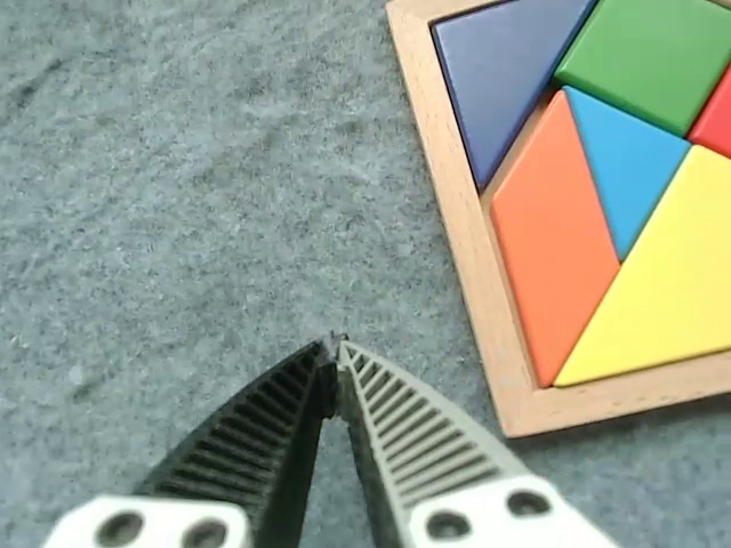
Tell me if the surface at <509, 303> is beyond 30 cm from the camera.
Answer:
no
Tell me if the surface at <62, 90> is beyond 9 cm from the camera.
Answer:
yes
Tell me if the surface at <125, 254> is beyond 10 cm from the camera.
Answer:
yes
